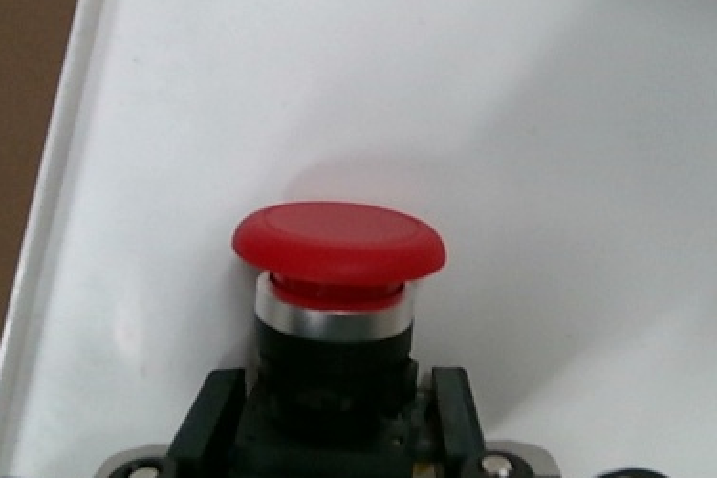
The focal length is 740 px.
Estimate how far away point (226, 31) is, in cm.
14.9
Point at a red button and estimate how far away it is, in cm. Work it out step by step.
Location: (331, 255)
Edges: (235, 250), (445, 260)
Size in pixels = √((445 - 235)² + (260 - 250)²) = 210 px
True size ≈ 3.7 cm
Depth = focal length · true size / size in pixels = 740 · 3.7 / 210 = 13.0 cm
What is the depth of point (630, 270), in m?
0.160
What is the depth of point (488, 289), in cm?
15.9
